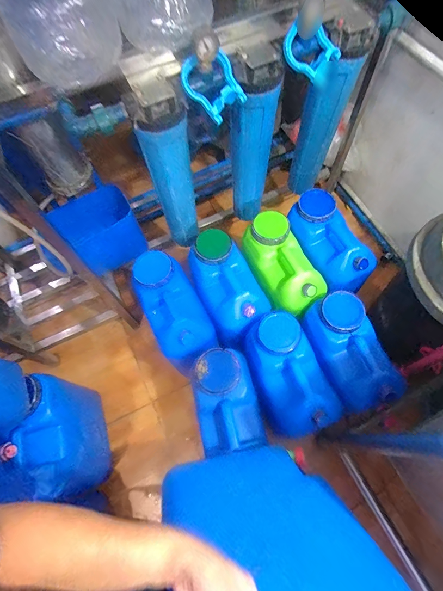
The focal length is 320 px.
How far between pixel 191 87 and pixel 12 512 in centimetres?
80.2

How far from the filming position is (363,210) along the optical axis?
5.164 feet

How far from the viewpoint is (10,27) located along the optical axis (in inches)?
22.84

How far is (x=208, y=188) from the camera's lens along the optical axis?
58.65 inches

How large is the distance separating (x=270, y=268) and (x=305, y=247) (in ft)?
0.476

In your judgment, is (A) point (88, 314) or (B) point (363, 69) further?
(A) point (88, 314)

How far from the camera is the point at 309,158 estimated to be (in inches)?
43.48

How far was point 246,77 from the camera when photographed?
29.24 inches

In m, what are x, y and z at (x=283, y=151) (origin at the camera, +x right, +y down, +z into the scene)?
(0.319, -0.745, 1.642)

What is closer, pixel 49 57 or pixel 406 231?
pixel 49 57

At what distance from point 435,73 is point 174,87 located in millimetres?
880

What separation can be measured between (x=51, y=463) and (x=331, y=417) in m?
0.757

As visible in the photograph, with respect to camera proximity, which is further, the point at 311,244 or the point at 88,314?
the point at 88,314

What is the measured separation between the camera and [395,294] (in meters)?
1.101

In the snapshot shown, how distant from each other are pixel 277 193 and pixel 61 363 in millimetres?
1247

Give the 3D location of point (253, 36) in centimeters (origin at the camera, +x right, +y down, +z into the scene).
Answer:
(7.6, -60.6, 74.5)

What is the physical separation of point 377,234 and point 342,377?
93.4cm

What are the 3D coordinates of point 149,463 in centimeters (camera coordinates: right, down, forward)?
(-26.9, 63.4, 119.7)

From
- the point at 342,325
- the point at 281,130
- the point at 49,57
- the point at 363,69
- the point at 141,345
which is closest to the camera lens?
the point at 49,57

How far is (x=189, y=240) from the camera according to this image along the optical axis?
115.9 cm

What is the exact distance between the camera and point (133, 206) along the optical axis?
4.757 ft

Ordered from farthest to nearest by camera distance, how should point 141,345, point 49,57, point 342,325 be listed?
1. point 141,345
2. point 342,325
3. point 49,57

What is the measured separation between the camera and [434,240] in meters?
0.827
